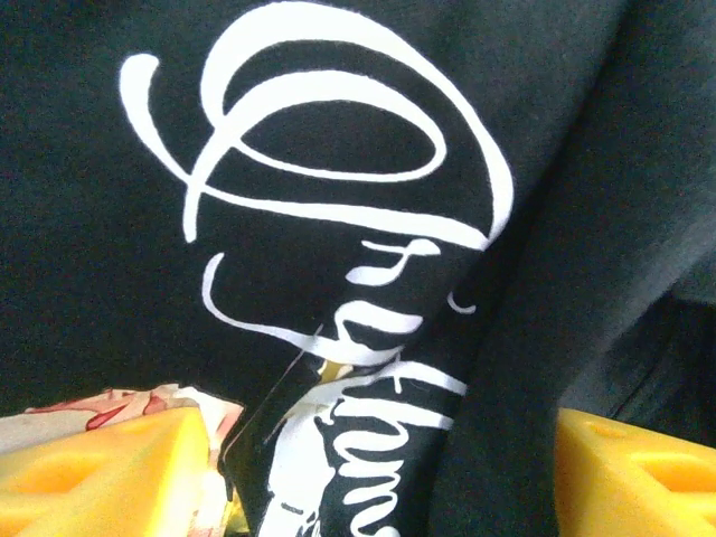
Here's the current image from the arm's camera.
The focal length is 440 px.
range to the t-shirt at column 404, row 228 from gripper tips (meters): 0.044
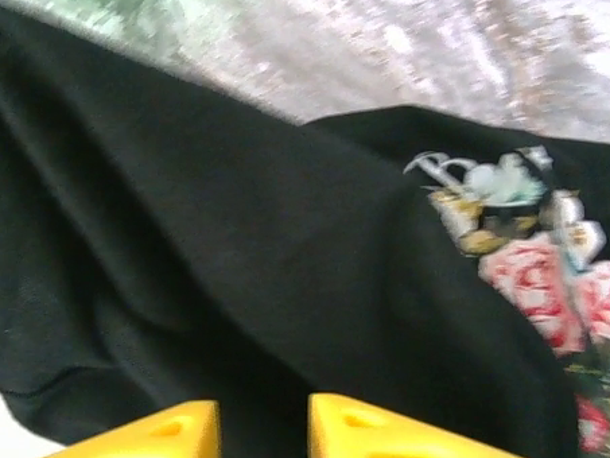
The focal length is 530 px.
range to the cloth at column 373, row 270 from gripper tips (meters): 0.043
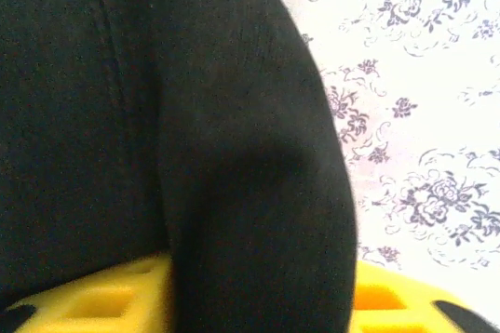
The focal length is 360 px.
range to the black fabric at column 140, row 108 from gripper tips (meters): 0.047
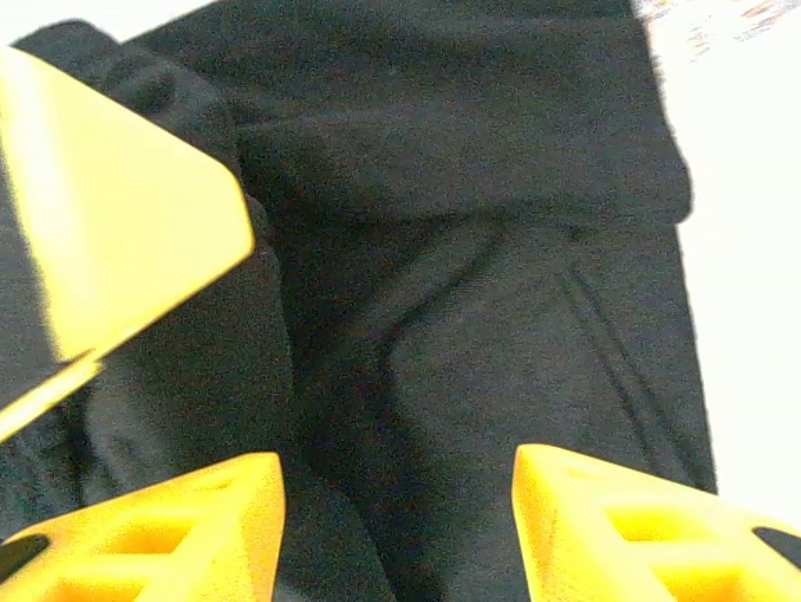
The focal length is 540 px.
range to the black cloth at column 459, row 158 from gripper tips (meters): 0.109
